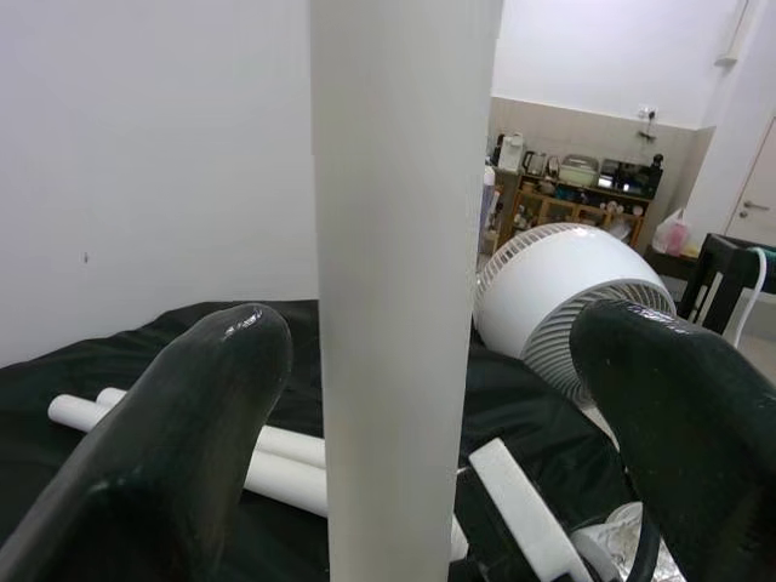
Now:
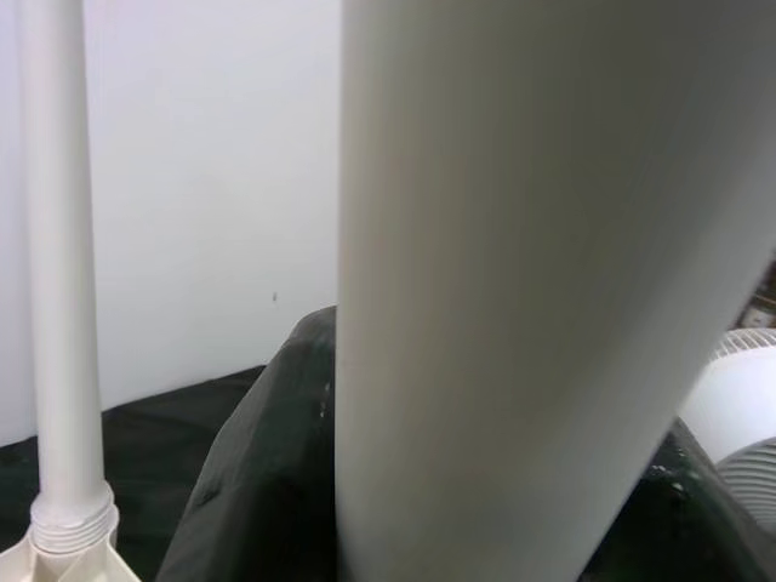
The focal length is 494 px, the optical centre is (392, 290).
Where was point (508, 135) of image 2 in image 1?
out of view
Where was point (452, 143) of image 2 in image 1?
out of view
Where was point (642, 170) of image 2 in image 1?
out of view
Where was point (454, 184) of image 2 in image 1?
out of view
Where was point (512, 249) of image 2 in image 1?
out of view
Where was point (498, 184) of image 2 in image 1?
out of view
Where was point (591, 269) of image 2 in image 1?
out of view
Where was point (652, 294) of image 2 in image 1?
out of view
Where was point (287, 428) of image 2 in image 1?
on the gripper
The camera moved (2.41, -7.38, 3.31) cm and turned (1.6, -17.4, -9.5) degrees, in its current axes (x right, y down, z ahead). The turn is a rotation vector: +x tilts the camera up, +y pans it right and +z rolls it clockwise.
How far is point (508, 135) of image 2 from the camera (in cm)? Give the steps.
Same point in image 1: out of view, so can't triangulate
Estimated depth ≈ 6.3 cm
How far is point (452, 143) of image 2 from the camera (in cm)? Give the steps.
Same point in image 1: out of view, so can't triangulate
Estimated depth ≈ 6.9 cm
